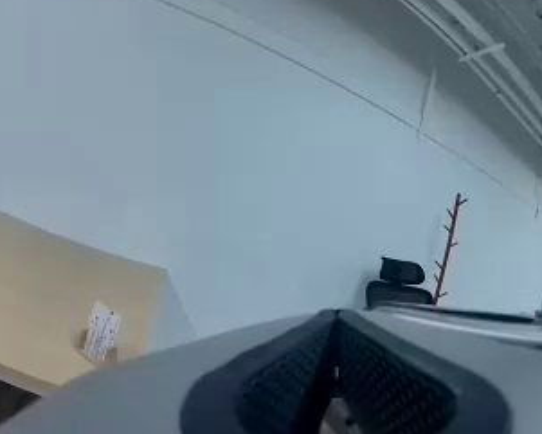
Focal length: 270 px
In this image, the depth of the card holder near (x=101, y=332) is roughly 59 cm.
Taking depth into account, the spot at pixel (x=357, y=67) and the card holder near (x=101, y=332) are 187 cm apart.
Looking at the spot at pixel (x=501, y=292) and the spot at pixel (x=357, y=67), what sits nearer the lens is the spot at pixel (x=357, y=67).
